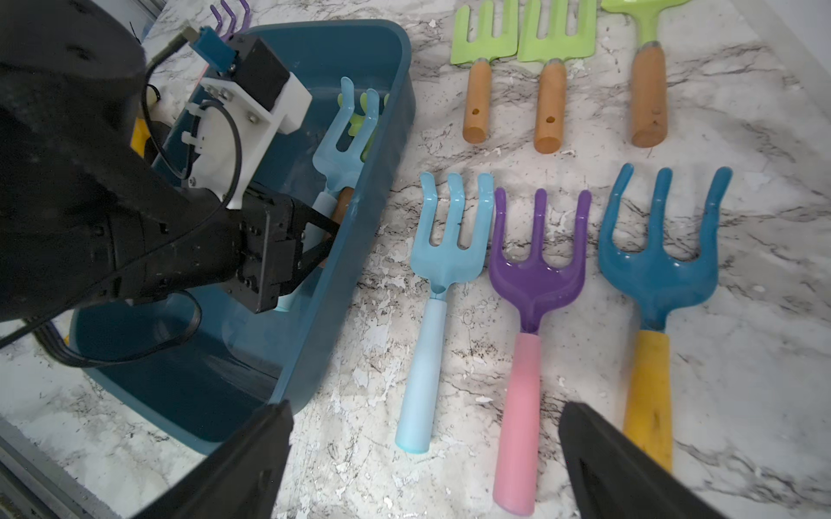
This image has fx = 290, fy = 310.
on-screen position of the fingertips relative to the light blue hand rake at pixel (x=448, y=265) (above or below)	Below.
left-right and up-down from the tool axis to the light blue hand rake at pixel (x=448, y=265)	2.5 cm to the right and 2.8 cm down.
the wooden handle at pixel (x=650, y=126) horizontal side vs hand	Right.
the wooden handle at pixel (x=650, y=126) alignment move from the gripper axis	17.5 cm to the right and 7.2 cm up.
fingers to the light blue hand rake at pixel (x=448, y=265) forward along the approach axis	15.6 cm.
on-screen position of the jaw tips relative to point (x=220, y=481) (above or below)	Above.
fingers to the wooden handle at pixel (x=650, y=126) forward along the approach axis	17.8 cm.
